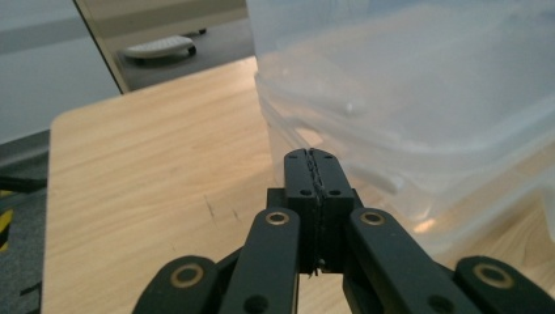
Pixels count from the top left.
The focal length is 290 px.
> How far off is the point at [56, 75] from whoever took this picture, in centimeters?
116.9 cm
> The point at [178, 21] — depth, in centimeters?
130.7 cm
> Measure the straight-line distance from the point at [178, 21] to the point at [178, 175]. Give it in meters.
1.229 m
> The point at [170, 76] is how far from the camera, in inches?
66.5 in
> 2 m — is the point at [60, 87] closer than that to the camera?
Yep
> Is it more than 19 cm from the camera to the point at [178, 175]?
Yep
